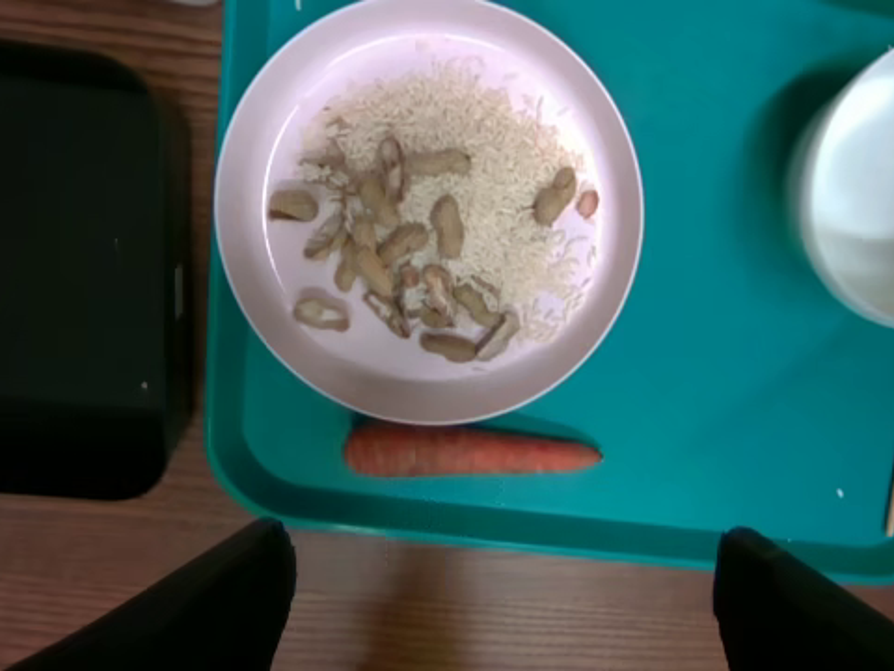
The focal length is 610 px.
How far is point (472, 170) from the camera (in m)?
0.27
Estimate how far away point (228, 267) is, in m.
0.26
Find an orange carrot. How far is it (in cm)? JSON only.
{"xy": [390, 450], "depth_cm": 28.6}
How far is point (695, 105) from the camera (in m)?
0.28
